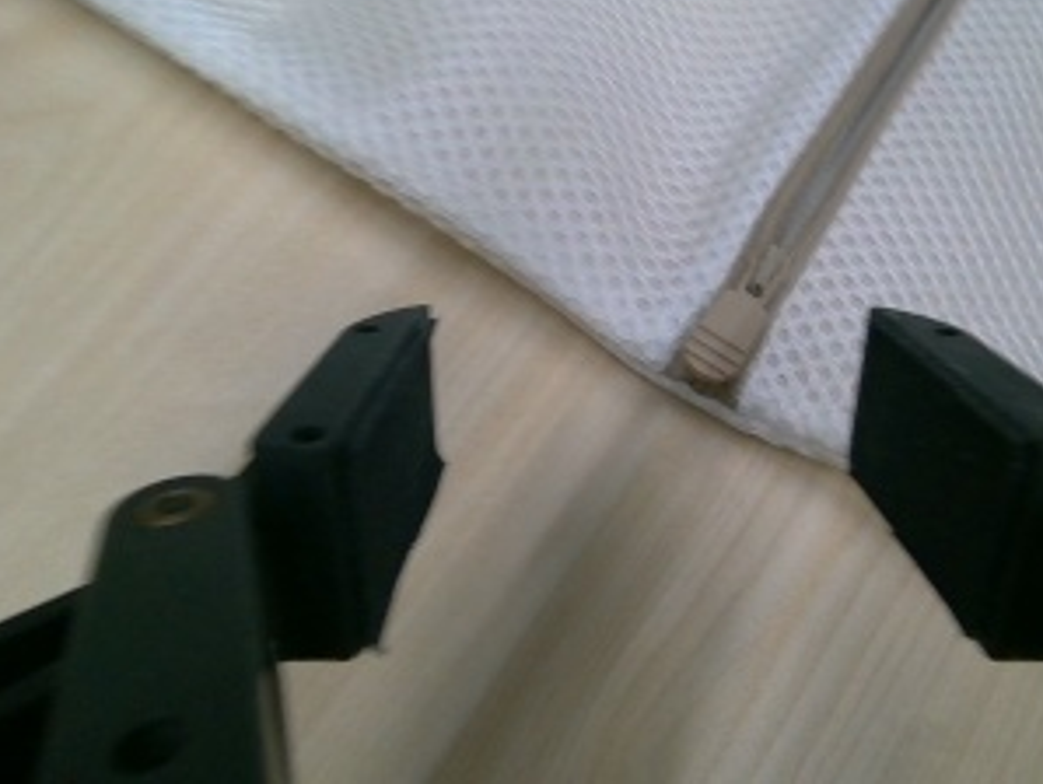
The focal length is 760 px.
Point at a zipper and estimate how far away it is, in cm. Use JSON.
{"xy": [722, 344], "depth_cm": 14.3}
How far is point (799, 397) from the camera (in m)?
0.145
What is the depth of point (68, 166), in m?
0.141
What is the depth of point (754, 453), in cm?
14.5
